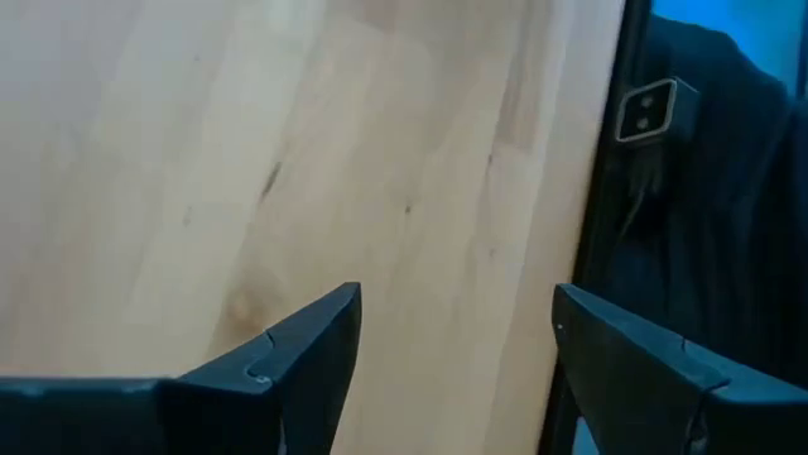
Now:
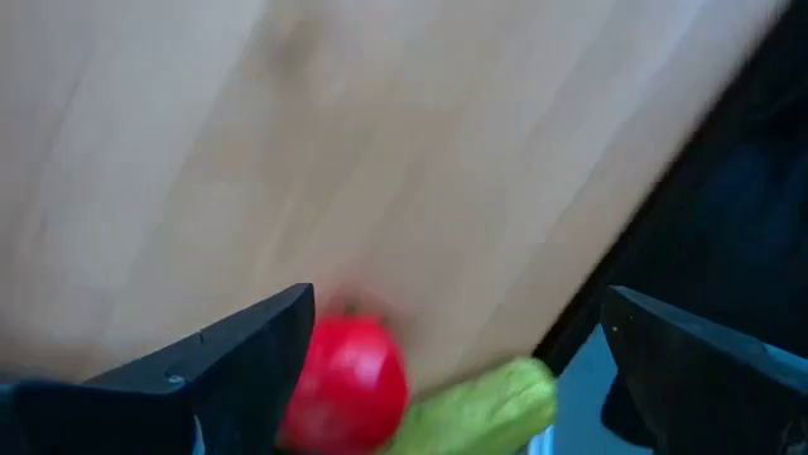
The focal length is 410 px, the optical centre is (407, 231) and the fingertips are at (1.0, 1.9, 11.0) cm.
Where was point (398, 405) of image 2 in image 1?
out of view
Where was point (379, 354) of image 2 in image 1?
out of view
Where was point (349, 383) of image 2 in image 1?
out of view
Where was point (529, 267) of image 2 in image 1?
[493, 417]
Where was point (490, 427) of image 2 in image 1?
out of view
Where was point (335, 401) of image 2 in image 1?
out of view
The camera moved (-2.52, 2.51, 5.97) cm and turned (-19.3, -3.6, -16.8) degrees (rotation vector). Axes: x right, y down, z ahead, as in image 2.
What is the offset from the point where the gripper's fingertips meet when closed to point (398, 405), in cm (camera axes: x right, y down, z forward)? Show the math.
Match in image 1: out of view, so can't triangulate
Depth by eye ≈ 22.9 cm
Right of the camera = (x − centre x) × depth ÷ focal length = (398 − 407) × 22.9 ÷ 410 = -0.5 cm
Down from the camera = (y − centre y) × depth ÷ focal length = (405 − 231) × 22.9 ÷ 410 = 9.7 cm
Offset = (right, down, depth) − fingertips = (-0.5, 9.7, 22.9) − (1.0, 1.9, 11.0) = (-1.5, 7.8, 11.9) cm
Would closing now pinch that exact spot? no
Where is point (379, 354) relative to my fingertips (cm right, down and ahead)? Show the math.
Match in image 1: out of view, so can't triangulate
Depth by eye ≈ 21.8 cm
Right of the camera = (x − centre x) × depth ÷ focal length = (379 − 407) × 21.8 ÷ 410 = -1.5 cm
Down from the camera = (y − centre y) × depth ÷ focal length = (354 − 231) × 21.8 ÷ 410 = 6.5 cm
Offset = (right, down, depth) − fingertips = (-1.5, 6.5, 21.8) − (1.0, 1.9, 11.0) = (-2.5, 4.6, 10.8) cm
Would closing now pinch that exact spot? no
